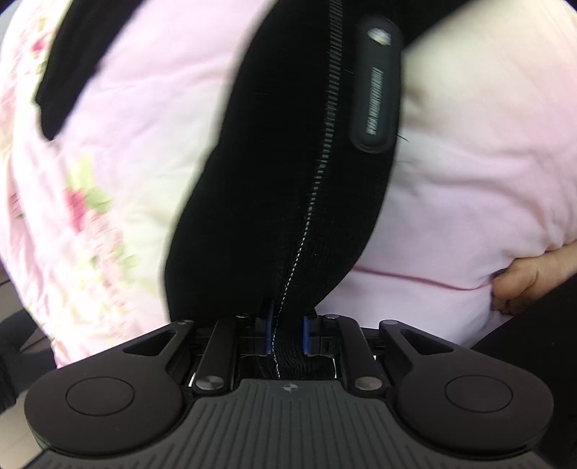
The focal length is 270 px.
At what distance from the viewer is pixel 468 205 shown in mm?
133

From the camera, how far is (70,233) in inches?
11.80

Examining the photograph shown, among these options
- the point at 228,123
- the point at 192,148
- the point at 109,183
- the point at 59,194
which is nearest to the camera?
the point at 228,123

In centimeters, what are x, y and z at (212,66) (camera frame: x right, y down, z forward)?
(-5.7, -13.1, 16.9)

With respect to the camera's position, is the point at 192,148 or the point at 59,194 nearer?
the point at 192,148

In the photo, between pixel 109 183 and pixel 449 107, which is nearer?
pixel 449 107

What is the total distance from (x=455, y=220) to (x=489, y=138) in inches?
2.16

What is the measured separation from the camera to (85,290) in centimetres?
30.9

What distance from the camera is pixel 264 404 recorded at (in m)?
0.053

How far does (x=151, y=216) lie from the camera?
22.1 centimetres

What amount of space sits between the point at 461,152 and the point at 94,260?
389 millimetres

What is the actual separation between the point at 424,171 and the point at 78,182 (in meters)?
0.375

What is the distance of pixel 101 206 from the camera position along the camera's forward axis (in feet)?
0.833

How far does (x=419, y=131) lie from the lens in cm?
13.3

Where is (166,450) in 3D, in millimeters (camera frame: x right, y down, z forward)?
(-24, 41, 36)

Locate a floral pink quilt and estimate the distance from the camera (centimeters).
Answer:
(119, 119), 21.9 centimeters

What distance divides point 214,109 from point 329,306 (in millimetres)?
165

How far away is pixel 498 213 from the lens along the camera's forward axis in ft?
0.417
